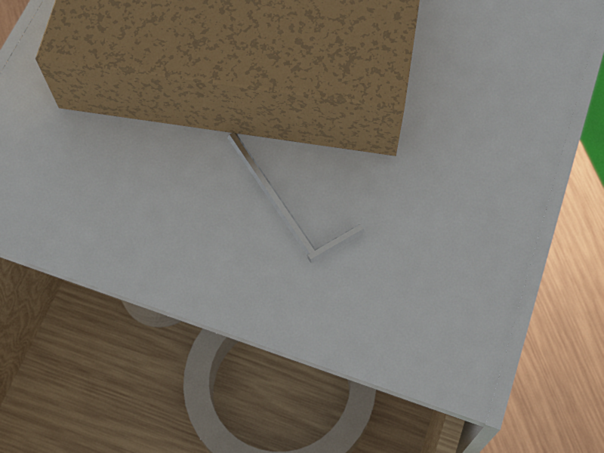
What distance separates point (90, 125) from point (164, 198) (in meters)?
0.05

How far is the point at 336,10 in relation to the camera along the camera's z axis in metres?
0.39

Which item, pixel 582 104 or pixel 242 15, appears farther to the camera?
pixel 582 104

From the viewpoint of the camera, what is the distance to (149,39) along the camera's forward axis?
380mm

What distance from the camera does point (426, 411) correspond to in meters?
0.51

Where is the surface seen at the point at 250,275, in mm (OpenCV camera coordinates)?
(-22, 21, 379)

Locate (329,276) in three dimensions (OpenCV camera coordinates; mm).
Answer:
(11, 21, 379)

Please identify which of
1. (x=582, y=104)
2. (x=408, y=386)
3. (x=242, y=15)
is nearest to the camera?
(x=408, y=386)

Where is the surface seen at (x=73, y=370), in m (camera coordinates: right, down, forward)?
(-0.129, 0.081, 0.516)

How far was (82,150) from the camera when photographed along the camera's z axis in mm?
404

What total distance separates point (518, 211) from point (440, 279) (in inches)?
1.86

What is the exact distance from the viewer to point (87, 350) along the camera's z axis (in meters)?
0.52

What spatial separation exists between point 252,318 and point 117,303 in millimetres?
184

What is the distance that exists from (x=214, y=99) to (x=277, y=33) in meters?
0.04

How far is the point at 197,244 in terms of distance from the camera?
1.265ft

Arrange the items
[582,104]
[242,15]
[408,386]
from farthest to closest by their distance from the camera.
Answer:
1. [582,104]
2. [242,15]
3. [408,386]

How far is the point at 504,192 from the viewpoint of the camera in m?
0.39

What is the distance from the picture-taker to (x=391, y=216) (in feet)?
1.28

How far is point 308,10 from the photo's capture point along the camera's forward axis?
1.264 feet

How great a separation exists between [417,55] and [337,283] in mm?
119

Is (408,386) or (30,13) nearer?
(408,386)

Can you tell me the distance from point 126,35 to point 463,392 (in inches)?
7.90

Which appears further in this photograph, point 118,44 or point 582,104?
point 582,104
